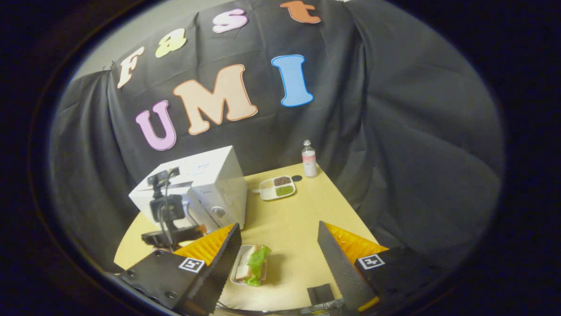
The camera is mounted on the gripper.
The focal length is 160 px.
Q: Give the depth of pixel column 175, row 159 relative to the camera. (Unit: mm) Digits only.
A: 741
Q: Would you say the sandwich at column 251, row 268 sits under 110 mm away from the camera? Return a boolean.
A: False
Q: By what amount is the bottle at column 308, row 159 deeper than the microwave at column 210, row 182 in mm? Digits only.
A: 293
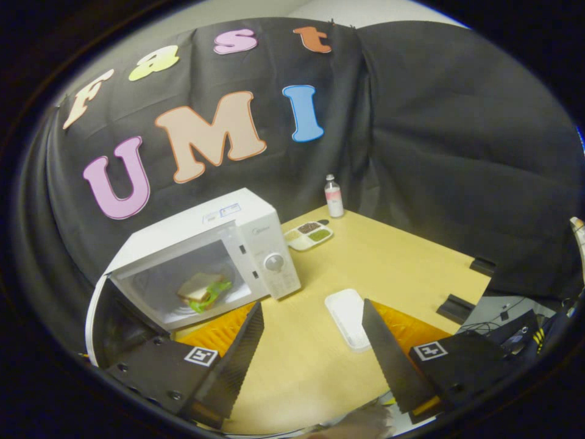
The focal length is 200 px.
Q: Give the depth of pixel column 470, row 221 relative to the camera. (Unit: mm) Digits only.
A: 629
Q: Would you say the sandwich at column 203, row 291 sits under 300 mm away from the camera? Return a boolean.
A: False
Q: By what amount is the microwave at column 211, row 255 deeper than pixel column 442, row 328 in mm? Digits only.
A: 401
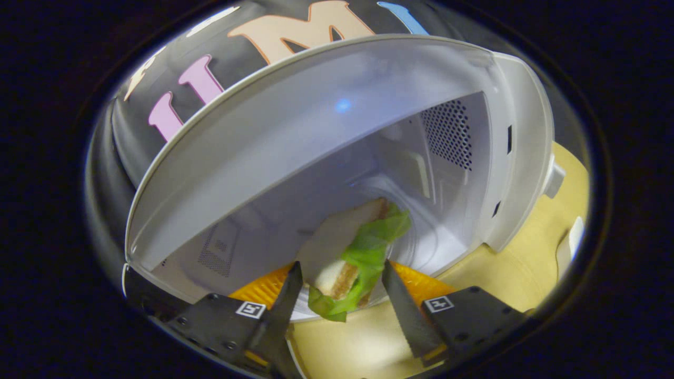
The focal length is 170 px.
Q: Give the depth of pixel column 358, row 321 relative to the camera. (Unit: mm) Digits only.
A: 165
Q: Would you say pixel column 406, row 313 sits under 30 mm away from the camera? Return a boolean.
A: False
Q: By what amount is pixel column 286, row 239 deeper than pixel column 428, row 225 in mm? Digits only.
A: 97
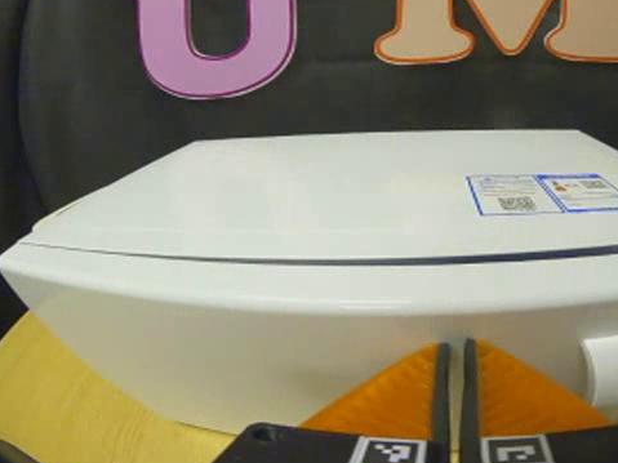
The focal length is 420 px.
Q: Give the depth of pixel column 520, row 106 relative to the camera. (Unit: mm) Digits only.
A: 445
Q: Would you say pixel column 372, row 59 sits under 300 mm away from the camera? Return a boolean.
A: False
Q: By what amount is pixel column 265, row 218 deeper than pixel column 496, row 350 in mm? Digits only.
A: 83
